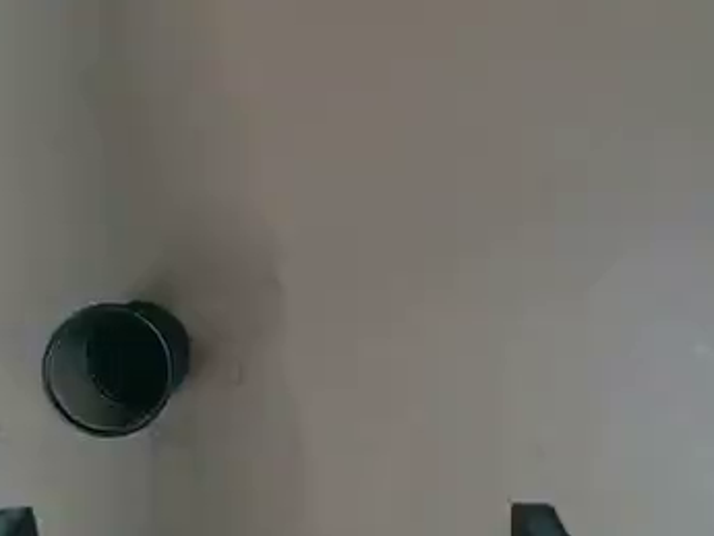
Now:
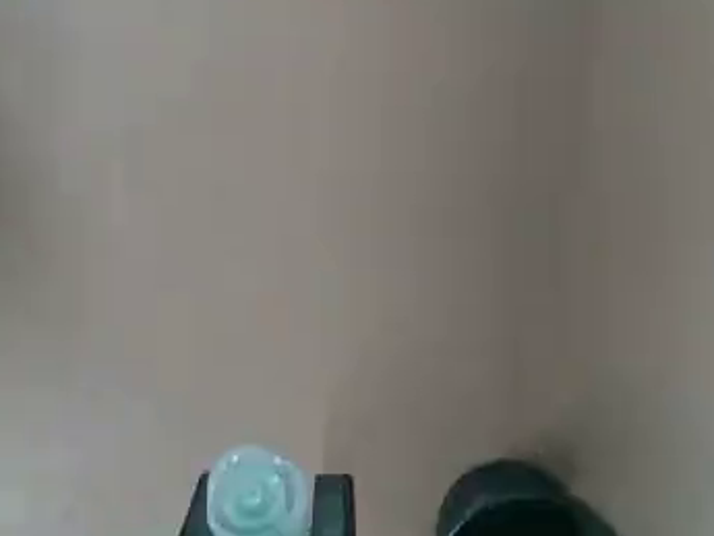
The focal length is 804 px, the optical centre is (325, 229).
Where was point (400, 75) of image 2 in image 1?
out of view
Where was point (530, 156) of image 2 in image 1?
[99, 87]
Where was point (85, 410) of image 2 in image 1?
out of view
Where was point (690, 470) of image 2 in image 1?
[247, 280]
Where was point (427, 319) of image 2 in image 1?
[50, 220]
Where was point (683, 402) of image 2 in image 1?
[234, 235]
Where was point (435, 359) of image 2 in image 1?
[61, 246]
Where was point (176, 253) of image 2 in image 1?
out of view
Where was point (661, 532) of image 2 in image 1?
[236, 326]
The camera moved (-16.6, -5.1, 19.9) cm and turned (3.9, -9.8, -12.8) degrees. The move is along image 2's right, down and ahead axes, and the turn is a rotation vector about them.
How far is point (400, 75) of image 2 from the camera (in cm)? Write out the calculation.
Same point in image 1: out of view, so can't triangulate
Depth ≈ 49.2 cm
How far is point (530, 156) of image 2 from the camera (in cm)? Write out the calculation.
Same point in image 1: (99, 87)
Lens distortion: small
Corrected for the turn = (99, 87) rotated by (-3.9, 9.8, 12.8) degrees = (272, 116)
Shift in x = 272 − 530 = -258 px
Pixels from centre = 272 − 325 = -53 px
Depth = (focal length × move right − pixels from centre × move ahead) / shift = (804 × (-16.6) − (-53) × 19.9) / (-258) = (-13346.4 − (-1054.7)) / (-258) = -12291.7 / (-258) = 47.6 cm
